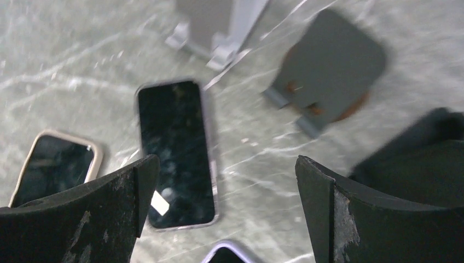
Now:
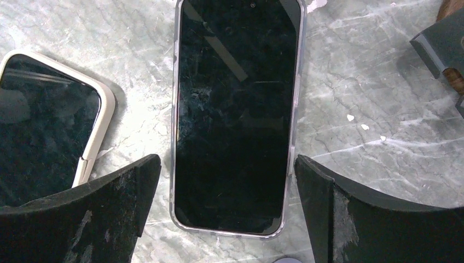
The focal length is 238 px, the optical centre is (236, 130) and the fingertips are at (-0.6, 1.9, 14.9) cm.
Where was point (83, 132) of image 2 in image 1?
[82, 174]
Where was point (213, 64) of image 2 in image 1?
[159, 123]
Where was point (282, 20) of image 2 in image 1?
[193, 93]
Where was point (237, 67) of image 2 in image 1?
[172, 122]
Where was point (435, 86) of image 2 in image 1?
[288, 113]
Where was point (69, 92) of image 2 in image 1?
[74, 152]
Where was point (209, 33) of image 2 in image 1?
[154, 106]
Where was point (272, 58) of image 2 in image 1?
[190, 114]
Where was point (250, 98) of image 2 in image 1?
[183, 138]
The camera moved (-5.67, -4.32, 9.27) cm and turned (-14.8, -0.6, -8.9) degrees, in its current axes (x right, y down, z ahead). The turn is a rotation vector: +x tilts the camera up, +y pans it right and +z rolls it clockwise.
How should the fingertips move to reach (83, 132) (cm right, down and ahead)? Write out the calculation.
Same point in image 1: (82, 174)
Lens distortion: small
Corrected for the turn = (82, 174) rotated by (14.8, 0.6, 8.9) degrees = (86, 88)
Shift in y = 88 - 132 = -44 px
Pixels from centre = 88 - 130 = -42 px
Depth = (focal length × move down - pixels from centre × move ahead) / shift = (238 × (-4.32) - (-42) × 9.27) / (-44) = (-1028.16 - (-389.34)) / (-44) = -638.82 / (-44) = 14.5 cm
Right of the camera = (x - centre x) × depth / focal length = (83 - 236) × 14.5 / 238 = -9.3 cm
Down from the camera = (y - centre y) × depth / focal length = (132 - 130) × 14.5 / 238 = 0.1 cm
From the fingertips = (right, down, depth) - fingertips = (-9.3, 0.1, 14.5) - (-0.6, 1.9, 14.9) = (-8.7, -1.8, -0.4) cm
Between the fingers? no
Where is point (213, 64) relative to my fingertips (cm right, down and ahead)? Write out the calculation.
Same point in image 1: (159, 123)
Lens distortion: small
Corrected for the turn = (159, 123) rotated by (14.8, 0.6, 8.9) degrees = (165, 47)
Shift in x = 165 - 213 = -48 px
Pixels from centre = 165 - 236 = -71 px
Depth = (focal length × move right - pixels from centre × move ahead) / shift = (238 × (-5.67) - (-71) × 9.27) / (-48) = (-1349.46 - (-658.17)) / (-48) = -691.29 / (-48) = 14.4 cm
Right of the camera = (x - centre x) × depth / focal length = (213 - 236) × 14.4 / 238 = -1.4 cm
Down from the camera = (y - centre y) × depth / focal length = (64 - 130) × 14.4 / 238 = -4.0 cm
From the fingertips = (right, down, depth) - fingertips = (-1.4, -4.0, 14.4) - (-0.6, 1.9, 14.9) = (-0.8, -5.9, -0.5) cm
Between the fingers? no
